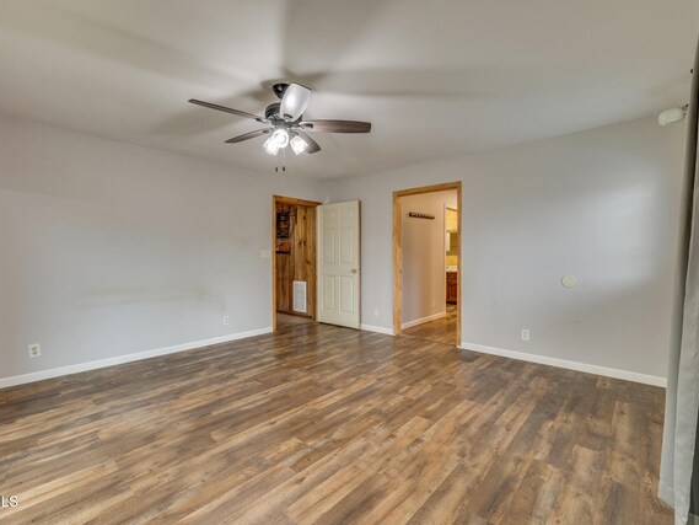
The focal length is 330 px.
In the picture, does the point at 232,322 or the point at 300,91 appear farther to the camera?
the point at 232,322

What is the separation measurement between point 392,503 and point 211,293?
354cm

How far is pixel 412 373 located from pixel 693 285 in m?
2.59

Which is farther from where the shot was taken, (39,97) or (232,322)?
(232,322)

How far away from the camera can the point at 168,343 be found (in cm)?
401

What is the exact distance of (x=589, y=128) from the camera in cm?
330

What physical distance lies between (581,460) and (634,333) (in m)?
1.85

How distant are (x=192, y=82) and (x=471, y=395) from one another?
3277mm

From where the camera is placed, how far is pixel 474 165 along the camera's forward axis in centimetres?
410

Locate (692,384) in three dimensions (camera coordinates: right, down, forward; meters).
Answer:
(0.99, 0.35, 0.97)

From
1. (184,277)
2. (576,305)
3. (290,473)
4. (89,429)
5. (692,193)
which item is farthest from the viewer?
(184,277)

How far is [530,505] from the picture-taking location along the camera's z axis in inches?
63.3

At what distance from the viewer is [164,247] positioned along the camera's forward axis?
3.95m

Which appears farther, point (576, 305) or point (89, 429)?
point (576, 305)

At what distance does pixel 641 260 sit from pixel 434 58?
2.71m

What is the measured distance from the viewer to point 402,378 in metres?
3.20

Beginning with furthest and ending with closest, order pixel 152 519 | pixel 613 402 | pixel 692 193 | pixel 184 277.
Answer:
1. pixel 184 277
2. pixel 613 402
3. pixel 152 519
4. pixel 692 193

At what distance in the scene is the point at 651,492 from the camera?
1.69 m

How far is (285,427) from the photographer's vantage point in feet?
7.55

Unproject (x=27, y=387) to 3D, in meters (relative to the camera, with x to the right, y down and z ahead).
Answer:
(-2.89, 1.13, 2.95)

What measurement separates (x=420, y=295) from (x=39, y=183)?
504 cm

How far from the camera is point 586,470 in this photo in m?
1.86

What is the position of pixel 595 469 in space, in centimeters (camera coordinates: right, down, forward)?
(138, 116, 187)
